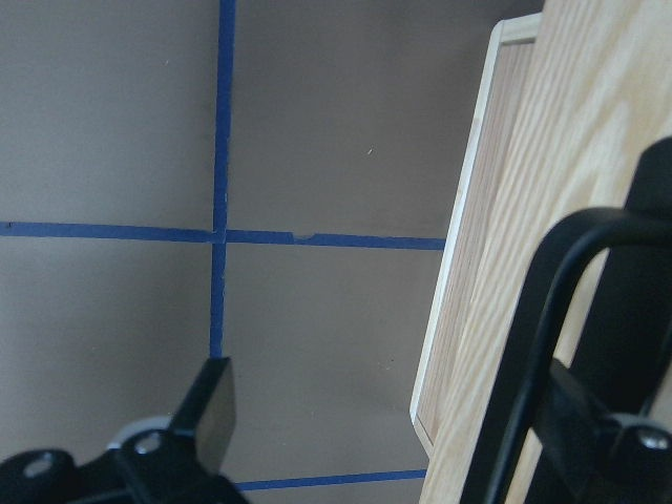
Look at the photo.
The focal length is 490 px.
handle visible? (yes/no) Yes
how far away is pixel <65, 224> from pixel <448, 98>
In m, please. 0.285
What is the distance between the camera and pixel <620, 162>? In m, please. 0.173
